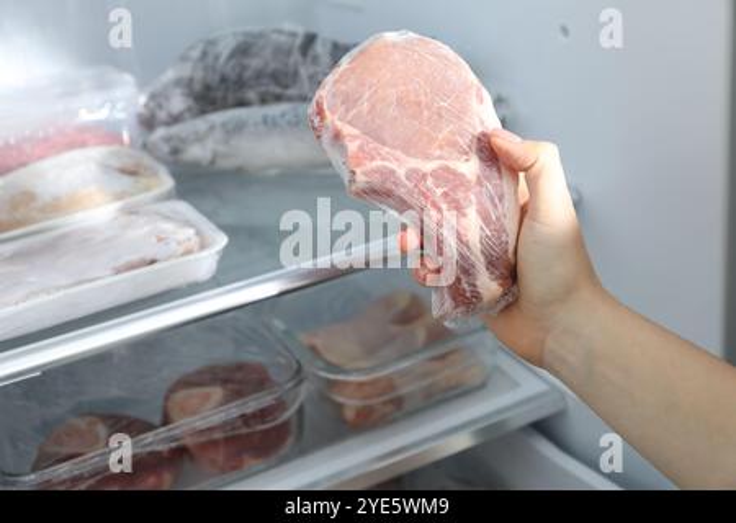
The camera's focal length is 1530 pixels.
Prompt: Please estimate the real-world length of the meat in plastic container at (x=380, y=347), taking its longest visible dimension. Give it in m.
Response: 0.21

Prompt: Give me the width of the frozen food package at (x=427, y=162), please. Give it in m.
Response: 0.11

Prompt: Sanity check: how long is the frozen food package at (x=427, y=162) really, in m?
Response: 0.20

